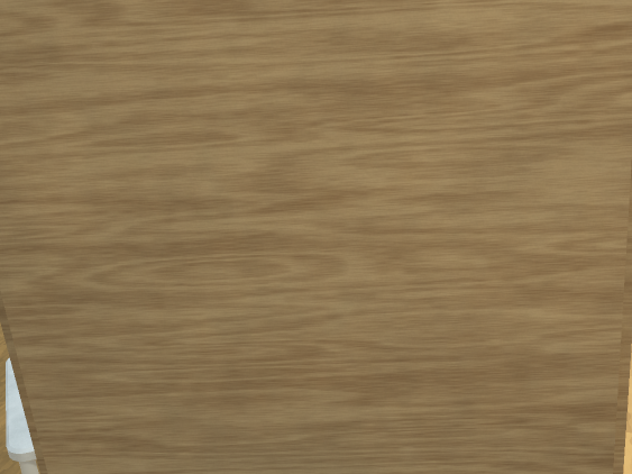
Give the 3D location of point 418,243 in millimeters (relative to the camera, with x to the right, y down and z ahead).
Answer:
(44, 3, 331)

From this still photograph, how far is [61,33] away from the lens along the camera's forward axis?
1.020 ft

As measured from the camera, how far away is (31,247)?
0.348m

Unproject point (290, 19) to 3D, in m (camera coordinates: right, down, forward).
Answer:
(-0.010, -0.084, 0.301)

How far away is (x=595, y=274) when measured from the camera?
0.329 metres

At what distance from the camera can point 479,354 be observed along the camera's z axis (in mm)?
349

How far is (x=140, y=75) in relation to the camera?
31.4cm

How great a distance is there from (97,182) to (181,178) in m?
0.036

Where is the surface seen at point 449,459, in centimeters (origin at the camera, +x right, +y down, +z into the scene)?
(6.4, 10.7, 37.2)

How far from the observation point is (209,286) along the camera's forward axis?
1.141 ft

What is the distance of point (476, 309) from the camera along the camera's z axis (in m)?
0.341

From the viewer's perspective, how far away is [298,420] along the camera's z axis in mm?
371

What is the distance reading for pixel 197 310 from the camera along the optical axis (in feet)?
1.158
